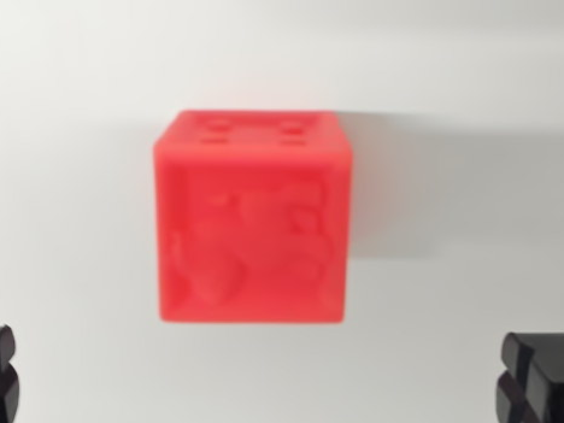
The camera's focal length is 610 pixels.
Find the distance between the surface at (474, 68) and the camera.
About 206 millimetres.

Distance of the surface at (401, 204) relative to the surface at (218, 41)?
About 87 millimetres.

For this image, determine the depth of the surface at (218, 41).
About 202 millimetres.

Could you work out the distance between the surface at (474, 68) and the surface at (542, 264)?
About 79 millimetres.

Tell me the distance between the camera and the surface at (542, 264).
About 231 millimetres.

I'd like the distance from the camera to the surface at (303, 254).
About 173 millimetres.

